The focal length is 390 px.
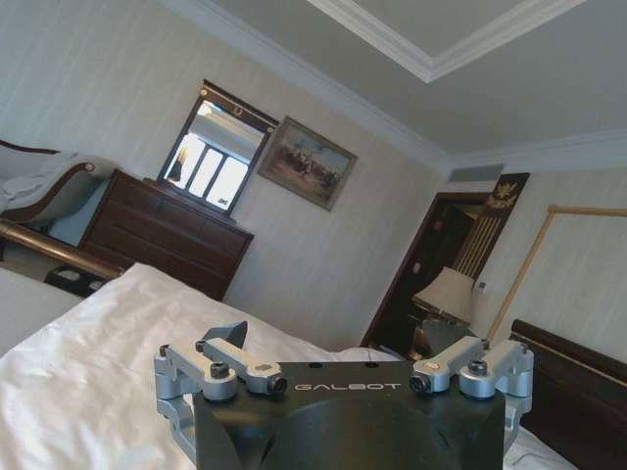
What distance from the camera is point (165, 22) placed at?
10.710ft

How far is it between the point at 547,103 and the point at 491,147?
0.96 meters

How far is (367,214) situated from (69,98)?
9.280 feet

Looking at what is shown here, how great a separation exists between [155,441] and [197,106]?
3178 millimetres

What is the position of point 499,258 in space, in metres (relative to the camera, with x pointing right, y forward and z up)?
(1.351, 2.831, -0.125)

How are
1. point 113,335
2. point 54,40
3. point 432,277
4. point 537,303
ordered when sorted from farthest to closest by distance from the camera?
point 432,277 → point 54,40 → point 537,303 → point 113,335

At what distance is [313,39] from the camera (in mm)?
3064

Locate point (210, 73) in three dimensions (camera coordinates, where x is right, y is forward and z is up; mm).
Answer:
(-929, 3402, 1479)

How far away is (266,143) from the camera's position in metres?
3.59

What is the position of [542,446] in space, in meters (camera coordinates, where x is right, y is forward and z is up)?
(1.046, 1.770, -0.950)

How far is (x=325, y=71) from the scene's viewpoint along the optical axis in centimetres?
350.3

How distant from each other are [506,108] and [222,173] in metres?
2.36

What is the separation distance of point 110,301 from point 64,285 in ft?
6.00

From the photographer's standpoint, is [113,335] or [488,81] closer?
[113,335]

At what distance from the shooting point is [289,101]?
141.89 inches

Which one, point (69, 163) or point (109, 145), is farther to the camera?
point (109, 145)

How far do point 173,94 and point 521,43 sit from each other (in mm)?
2679

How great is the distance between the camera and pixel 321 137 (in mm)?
3710

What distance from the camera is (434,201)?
402.2 centimetres

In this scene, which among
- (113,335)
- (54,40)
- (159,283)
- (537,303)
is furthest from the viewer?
(54,40)

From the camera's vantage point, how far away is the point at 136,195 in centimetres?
293.9

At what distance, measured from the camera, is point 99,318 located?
3.345ft

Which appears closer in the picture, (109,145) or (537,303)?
(537,303)
